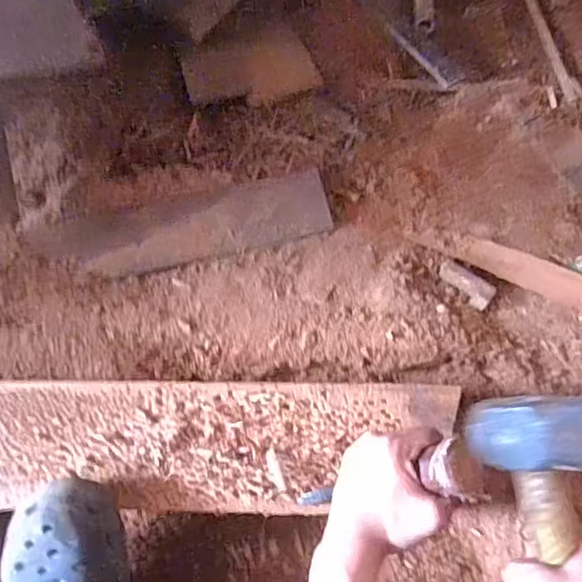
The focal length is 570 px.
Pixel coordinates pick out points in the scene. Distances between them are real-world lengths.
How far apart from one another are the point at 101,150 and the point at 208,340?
297mm

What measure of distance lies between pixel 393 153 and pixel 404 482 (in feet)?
1.701

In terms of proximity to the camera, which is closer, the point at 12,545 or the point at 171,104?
the point at 12,545

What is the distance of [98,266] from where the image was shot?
0.658 meters

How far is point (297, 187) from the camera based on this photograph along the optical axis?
0.713 metres

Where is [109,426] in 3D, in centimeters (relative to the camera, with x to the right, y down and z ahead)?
(-18.0, 13.5, 56.2)

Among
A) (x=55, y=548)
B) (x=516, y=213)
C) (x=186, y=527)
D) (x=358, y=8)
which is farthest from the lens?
(x=358, y=8)

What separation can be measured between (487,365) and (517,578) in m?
0.322

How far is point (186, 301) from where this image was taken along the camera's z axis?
25.70 inches

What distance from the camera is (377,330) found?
65.3cm

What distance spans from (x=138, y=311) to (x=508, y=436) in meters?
0.427

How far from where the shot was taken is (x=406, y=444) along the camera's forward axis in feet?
1.328

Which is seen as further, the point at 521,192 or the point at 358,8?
the point at 358,8

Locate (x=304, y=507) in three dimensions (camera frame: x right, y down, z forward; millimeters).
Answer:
(13, 207, 539)

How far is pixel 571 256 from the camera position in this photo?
28.84 inches

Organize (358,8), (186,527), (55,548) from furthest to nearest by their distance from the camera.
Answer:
(358,8), (186,527), (55,548)

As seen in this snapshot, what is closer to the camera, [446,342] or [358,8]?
[446,342]

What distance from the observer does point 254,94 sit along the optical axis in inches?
31.53

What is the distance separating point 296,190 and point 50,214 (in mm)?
303

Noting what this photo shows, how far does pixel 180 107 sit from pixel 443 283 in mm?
433

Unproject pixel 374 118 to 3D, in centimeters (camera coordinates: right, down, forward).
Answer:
(12.0, -24.7, 81.2)

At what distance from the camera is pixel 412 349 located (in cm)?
63.9

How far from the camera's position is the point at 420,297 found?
683mm
